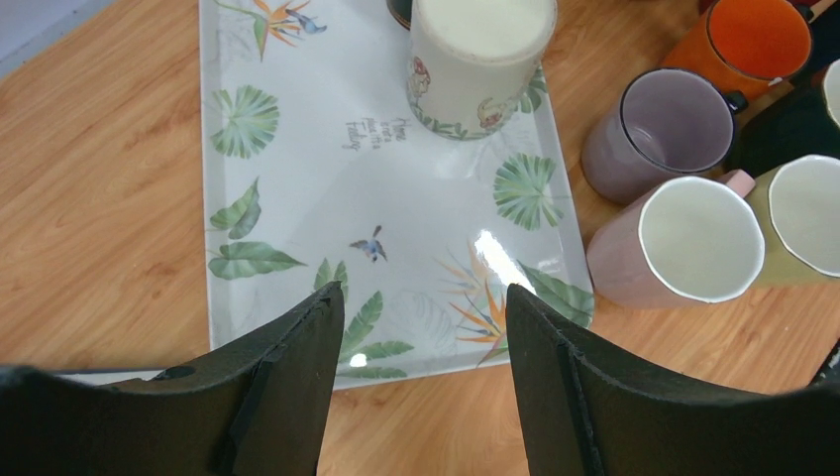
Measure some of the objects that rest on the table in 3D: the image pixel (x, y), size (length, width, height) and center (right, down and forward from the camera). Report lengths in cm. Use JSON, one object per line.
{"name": "pink mug", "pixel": [689, 240], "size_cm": [9.8, 8.1, 11.3], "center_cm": [18.3, 1.1, 32.0]}

